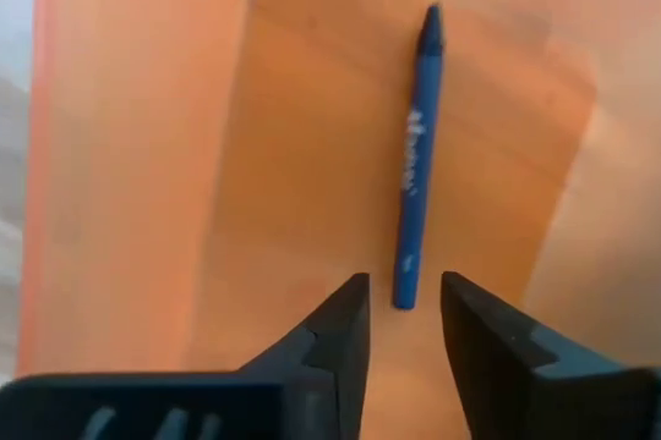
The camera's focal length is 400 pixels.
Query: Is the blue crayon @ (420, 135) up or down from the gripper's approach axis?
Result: up
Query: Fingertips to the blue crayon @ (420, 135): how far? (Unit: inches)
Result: about 1.7 in
